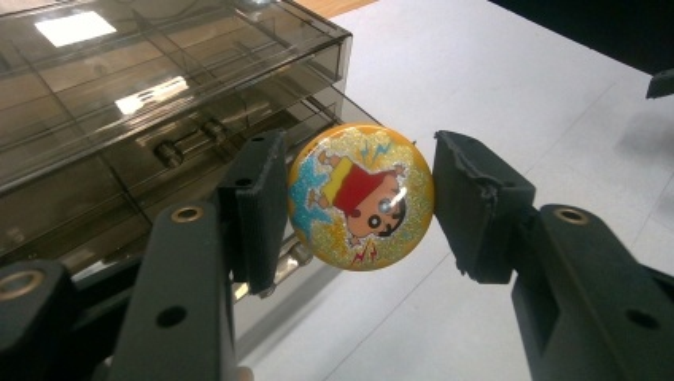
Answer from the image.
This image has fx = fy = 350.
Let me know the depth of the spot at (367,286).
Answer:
22.3 centimeters
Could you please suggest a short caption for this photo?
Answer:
Gripper holding a cartoon badge near drawers
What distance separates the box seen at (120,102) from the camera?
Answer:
16.0 centimeters
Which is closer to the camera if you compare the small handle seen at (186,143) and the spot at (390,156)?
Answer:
the spot at (390,156)
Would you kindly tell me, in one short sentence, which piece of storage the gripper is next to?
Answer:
The gripper is next to a see-through, smoky-brown set of drawers.
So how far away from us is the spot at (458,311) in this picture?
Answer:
21.8 centimeters
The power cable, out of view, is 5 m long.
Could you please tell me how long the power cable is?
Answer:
5 m
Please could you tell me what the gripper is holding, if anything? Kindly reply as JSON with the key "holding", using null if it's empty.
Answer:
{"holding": "round yellow badge with a cartoon character"}
